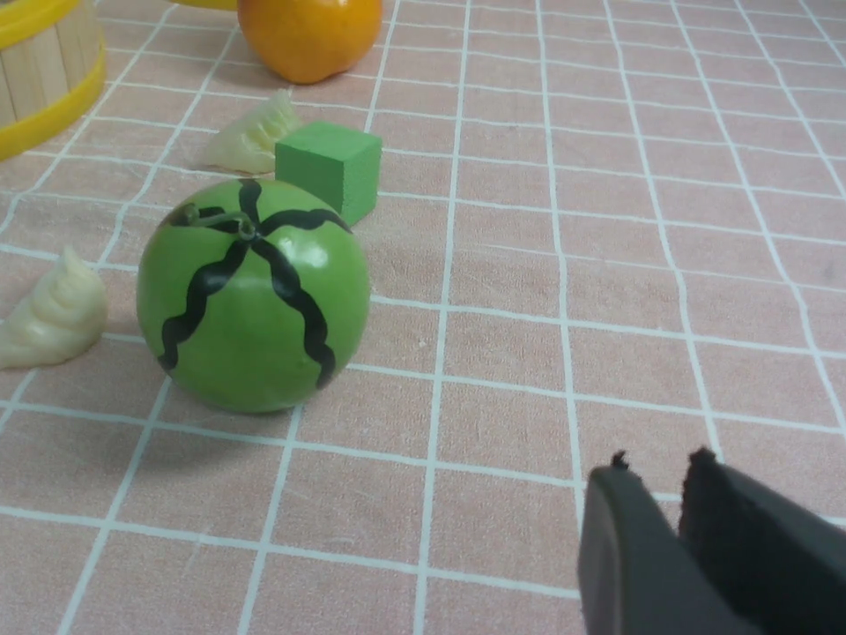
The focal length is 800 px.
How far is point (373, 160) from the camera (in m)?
0.347
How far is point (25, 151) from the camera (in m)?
0.394
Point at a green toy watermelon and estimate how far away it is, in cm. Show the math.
Location: (255, 283)
Endpoints: (166, 216), (338, 372)
Apparent size = √((338 − 166)² + (372 − 216)²) = 232 px
Real size ≈ 7.1 cm
Distance from the camera = focal length × real size ÷ apparent size = 800 × 7.1 ÷ 232 = 24.5 cm
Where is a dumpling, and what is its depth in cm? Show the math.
Location: (51, 329)
Endpoints: (19, 367), (97, 275)
Apparent size = √((97 − 19)² + (367 − 275)²) = 121 px
Real size ≈ 4.3 cm
Distance from the camera = focal length × real size ÷ apparent size = 800 × 4.3 ÷ 121 = 28.4 cm
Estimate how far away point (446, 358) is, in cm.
30.0
